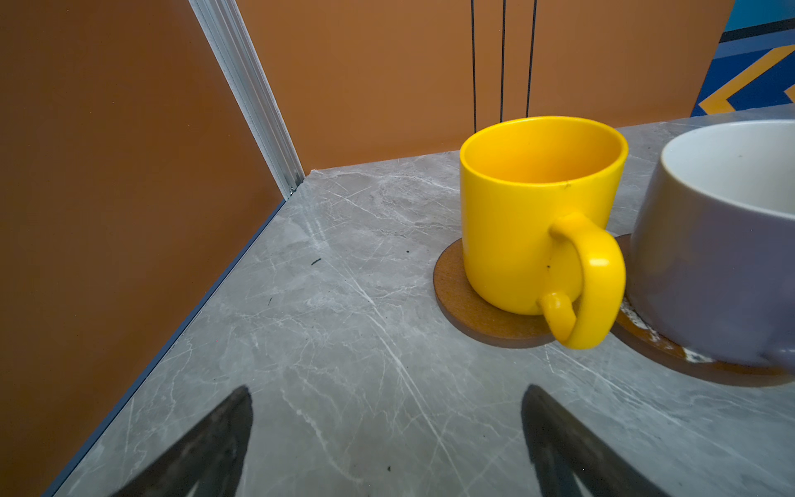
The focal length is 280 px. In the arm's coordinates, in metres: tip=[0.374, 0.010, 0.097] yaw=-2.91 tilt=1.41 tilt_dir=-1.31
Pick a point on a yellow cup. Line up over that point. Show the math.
Yellow cup: pixel (529, 215)
Going straight down, the gripper lands at: (416, 489)
Offset right in the picture ≈ 0.074 m
Offset up in the picture ≈ 0.070 m
Picture right, in the arm's axes = (cos(yaw), sin(yaw)) = (cos(-2.91), sin(-2.91)) = (-0.973, -0.230)
Picture up, in the arm's axes = (-sin(yaw), cos(yaw)) = (0.230, -0.973)
Move = offset right × picture right + offset up × picture up = 0.074 × (-0.973, -0.230) + 0.070 × (0.230, -0.973) = (-0.056, -0.085) m
New position = tip + move = (0.374, 0.010) + (-0.056, -0.085) = (0.318, -0.075) m
Distance to move = √((-0.056)² + (-0.085)²) = 0.102 m
Already lined up (within 0.02 m)? 0.102 ≥ 0.02, so no
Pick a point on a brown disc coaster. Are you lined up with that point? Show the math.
Brown disc coaster: pixel (465, 301)
Going straight down, the gripper lands at: (416, 489)
Offset right in the picture ≈ 0.048 m
Offset up in the picture ≈ 0.099 m
Picture right, in the arm's axes = (cos(yaw), sin(yaw)) = (cos(-2.91), sin(-2.91)) = (-0.973, -0.230)
Picture up, in the arm's axes = (-sin(yaw), cos(yaw)) = (0.230, -0.973)
Move = offset right × picture right + offset up × picture up = 0.048 × (-0.973, -0.230) + 0.099 × (0.230, -0.973) = (-0.024, -0.107) m
New position = tip + move = (0.374, 0.010) + (-0.024, -0.107) = (0.350, -0.097) m
Distance to move = √((-0.024)² + (-0.107)²) = 0.110 m
Lined up (within 0.02 m)? 0.110 ≥ 0.02, so no
